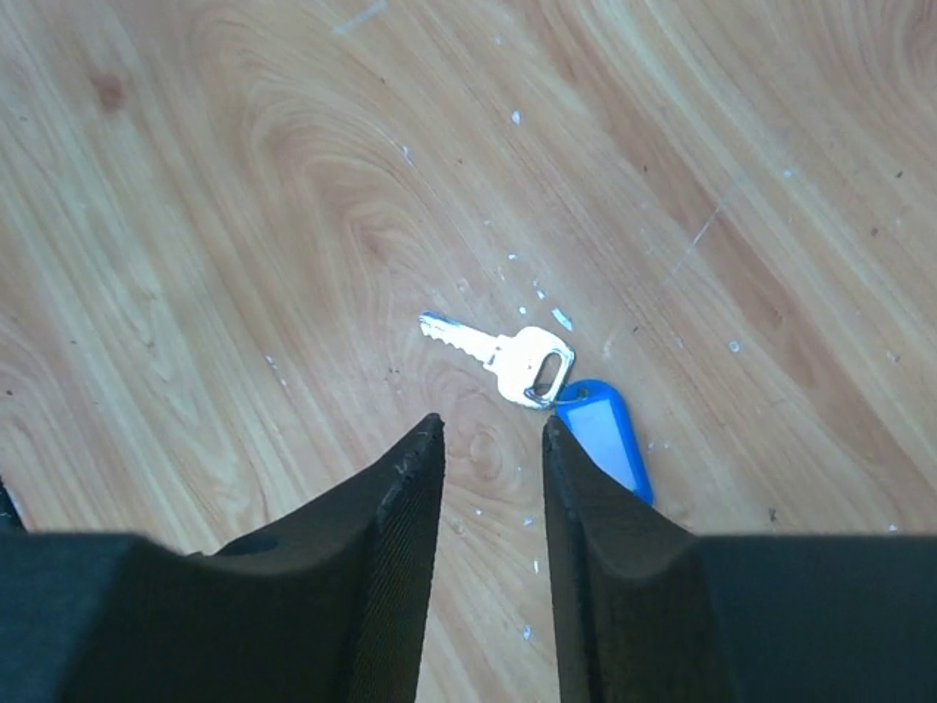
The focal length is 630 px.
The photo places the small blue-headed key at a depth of 194 mm.
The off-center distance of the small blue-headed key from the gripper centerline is 29 mm to the right.
